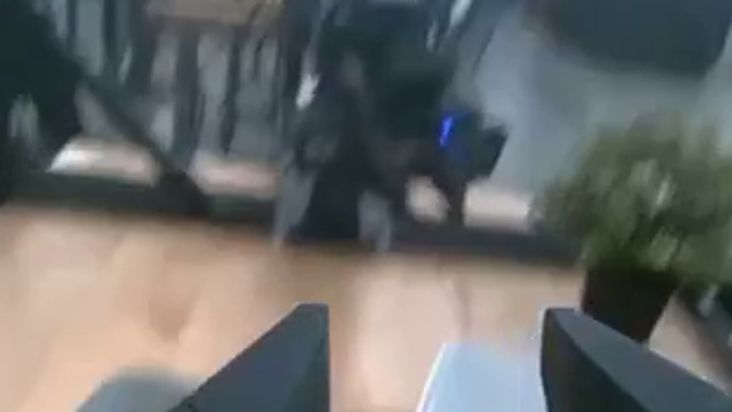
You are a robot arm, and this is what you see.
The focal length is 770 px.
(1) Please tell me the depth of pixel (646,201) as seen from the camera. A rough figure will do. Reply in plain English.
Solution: The depth is 0.61 metres.
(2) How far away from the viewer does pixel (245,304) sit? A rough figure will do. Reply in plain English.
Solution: Approximately 0.68 metres.
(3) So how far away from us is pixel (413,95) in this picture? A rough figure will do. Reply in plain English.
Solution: That's 0.63 metres.
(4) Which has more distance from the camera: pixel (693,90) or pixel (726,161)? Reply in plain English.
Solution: pixel (693,90)
